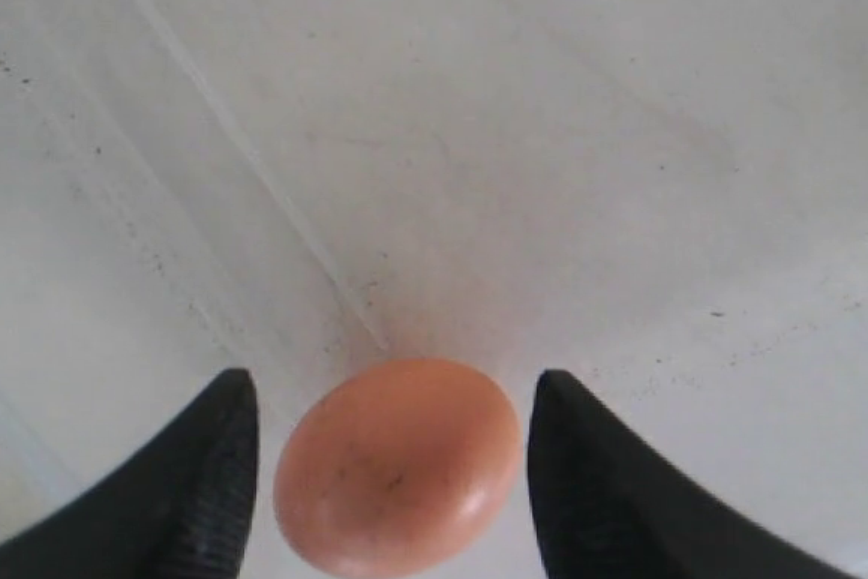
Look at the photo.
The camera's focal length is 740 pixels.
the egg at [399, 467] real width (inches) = 2.1
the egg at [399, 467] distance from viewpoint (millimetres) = 140
